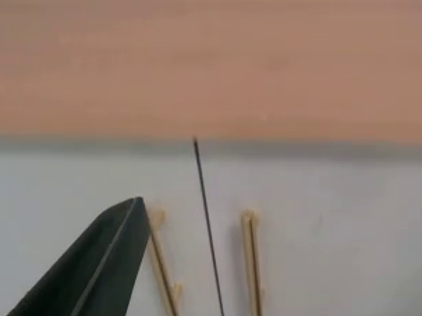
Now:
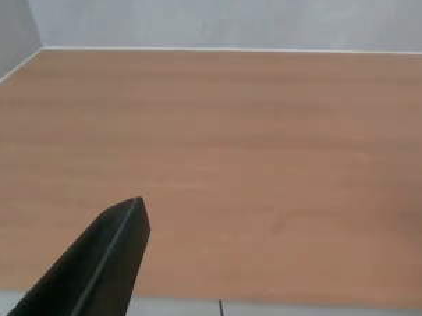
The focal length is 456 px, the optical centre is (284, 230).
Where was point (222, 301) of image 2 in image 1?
[198, 143]
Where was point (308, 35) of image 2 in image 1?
out of view
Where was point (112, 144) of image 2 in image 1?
[72, 14]
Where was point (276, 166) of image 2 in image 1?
[273, 24]
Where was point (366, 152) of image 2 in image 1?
[385, 14]
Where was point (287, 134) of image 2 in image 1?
[287, 3]
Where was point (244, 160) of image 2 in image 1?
[233, 22]
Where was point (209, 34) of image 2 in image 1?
out of view
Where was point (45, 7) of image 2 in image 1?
out of view
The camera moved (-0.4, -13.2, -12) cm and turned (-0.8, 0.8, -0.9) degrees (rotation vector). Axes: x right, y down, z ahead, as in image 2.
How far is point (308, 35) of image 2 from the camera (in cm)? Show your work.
Same point in image 1: out of view, so can't triangulate
Depth ≈ 86.0 cm
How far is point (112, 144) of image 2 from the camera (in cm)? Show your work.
Same point in image 1: (72, 14)
Lens distortion: small
Corrected for the turn = (72, 14) rotated by (0.8, -0.8, 0.9) degrees = (66, 1)
Parallax in y = 1 - 144 = -143 px
Pixels from centre = 1 - 230 = -229 px
Depth = (focal length * move down - pixels from centre * move ahead) / parallax = (456 * (-13.2) - (-229) * (-12)) / (-143) = (-6019.2 - 2748) / (-143) = -8767.2 / (-143) = 61.3 cm
